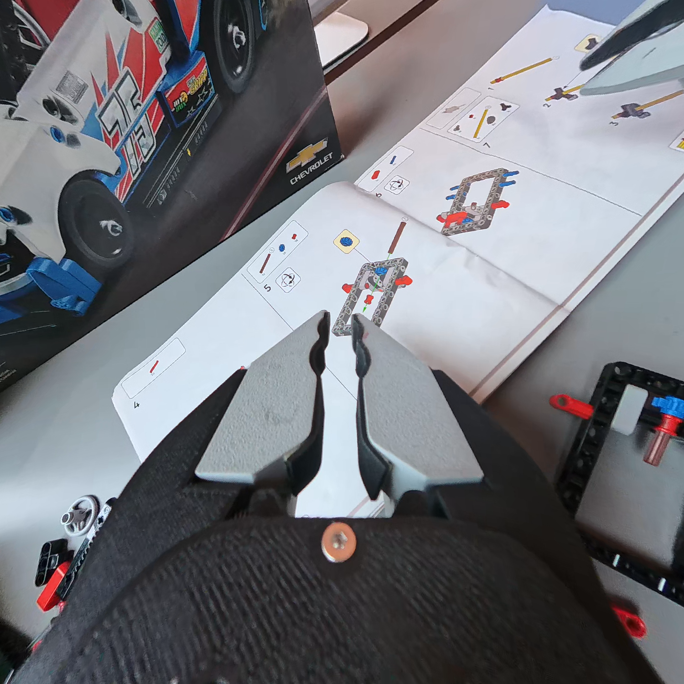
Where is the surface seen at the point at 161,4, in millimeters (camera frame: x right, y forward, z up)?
(-94, 149, 175)

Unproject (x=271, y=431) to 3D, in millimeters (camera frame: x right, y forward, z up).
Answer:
(-18, 74, -23)

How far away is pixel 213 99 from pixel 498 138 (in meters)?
0.22

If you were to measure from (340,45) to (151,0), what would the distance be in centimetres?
27.9

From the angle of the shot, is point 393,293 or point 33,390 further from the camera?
point 33,390

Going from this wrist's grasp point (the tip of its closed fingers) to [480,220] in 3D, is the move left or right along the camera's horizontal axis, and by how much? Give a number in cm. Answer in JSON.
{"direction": "right", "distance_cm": 10.0}

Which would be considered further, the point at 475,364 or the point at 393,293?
the point at 393,293

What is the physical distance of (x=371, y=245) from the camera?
21.1 centimetres

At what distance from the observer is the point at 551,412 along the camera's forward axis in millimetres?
159

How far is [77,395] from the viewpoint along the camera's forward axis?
0.23 m

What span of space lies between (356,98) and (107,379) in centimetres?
35.8

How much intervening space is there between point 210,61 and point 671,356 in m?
0.32

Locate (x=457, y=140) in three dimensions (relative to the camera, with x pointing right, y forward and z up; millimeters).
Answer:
(98, 242, 170)

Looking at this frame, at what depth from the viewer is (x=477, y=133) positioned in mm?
240

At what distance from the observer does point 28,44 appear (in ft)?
0.45

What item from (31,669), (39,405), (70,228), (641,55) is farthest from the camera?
(39,405)

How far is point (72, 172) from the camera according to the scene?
0.18 m

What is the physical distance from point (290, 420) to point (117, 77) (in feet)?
0.71

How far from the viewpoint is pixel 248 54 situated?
18.1cm

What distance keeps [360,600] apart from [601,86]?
27.3 cm

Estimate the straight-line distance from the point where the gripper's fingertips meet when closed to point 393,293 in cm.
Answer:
6.2

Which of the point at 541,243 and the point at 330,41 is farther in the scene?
the point at 330,41

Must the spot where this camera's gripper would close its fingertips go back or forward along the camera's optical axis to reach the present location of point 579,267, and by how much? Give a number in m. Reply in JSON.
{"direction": "forward", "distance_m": 0.028}

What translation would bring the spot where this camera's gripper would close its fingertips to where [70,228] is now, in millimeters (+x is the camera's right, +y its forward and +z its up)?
(-185, 43, 63)

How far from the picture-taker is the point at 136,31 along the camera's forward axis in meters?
0.15

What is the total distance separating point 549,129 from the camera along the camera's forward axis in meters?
0.23

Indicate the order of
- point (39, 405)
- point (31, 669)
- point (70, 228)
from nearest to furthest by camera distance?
point (31, 669) < point (70, 228) < point (39, 405)
